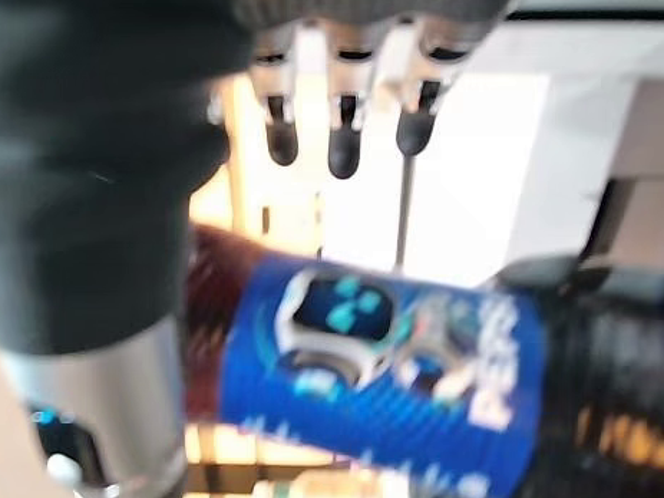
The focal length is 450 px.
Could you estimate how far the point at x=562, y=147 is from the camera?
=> 24.6 centimeters
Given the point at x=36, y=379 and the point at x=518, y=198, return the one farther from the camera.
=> the point at x=518, y=198
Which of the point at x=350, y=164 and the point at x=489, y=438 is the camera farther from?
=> the point at x=350, y=164
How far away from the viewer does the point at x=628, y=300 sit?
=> 12.9 centimeters
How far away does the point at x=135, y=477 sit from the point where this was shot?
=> 7.9 centimeters
